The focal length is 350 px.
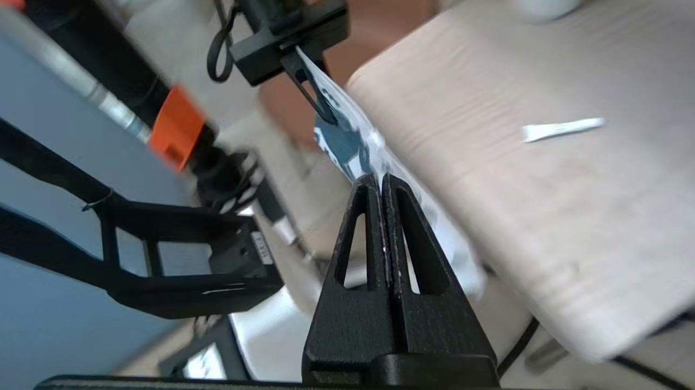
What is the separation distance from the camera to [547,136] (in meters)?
0.40

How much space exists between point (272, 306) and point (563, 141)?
360mm

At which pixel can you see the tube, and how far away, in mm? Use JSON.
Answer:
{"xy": [564, 129], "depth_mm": 396}

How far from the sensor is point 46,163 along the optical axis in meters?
0.26

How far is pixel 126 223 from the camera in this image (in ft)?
0.98

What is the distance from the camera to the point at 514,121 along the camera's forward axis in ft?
1.40

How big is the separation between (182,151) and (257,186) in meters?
0.17

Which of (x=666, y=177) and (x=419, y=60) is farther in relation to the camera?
(x=419, y=60)

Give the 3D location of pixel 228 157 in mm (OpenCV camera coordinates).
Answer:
(-235, -74, 695)

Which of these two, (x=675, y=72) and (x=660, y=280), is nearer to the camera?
(x=660, y=280)

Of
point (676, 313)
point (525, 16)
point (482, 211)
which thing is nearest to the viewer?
point (676, 313)

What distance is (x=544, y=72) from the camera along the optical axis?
1.478ft

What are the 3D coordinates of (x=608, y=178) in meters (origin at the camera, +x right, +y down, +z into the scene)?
(0.267, -0.017, 0.355)

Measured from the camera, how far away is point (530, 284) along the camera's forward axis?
332 millimetres

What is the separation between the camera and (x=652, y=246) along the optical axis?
313 millimetres

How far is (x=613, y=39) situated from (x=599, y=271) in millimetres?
317

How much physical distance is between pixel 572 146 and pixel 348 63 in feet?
2.94

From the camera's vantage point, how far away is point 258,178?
751 millimetres
